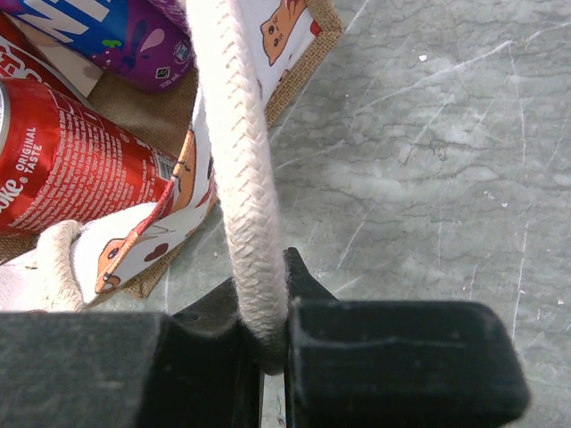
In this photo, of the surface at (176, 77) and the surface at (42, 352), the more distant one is the surface at (176, 77).
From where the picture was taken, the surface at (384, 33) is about 20.9 cm away.
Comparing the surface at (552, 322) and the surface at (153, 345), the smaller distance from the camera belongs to the surface at (153, 345).
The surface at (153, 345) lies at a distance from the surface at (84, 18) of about 17.9 cm.
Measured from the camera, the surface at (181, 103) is 23.5 cm away.
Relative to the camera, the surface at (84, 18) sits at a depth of 16.0 cm.
